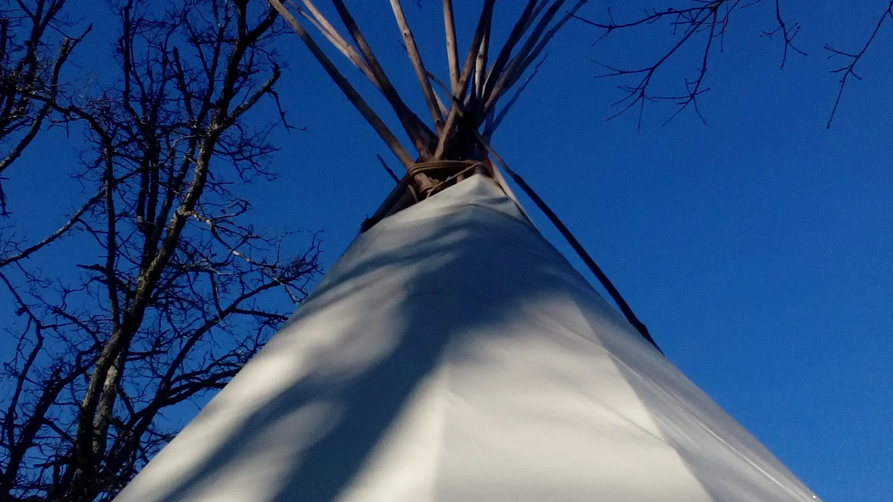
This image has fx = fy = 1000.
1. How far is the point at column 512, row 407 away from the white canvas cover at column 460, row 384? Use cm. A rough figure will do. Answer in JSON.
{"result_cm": 27}
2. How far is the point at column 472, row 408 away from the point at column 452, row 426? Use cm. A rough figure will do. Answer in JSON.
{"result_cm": 14}
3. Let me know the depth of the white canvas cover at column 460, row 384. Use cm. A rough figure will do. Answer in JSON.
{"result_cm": 437}
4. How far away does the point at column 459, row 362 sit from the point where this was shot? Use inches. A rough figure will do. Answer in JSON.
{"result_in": 179}
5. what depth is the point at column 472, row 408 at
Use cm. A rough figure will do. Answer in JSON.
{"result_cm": 422}
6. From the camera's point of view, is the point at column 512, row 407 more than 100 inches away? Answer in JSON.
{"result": true}
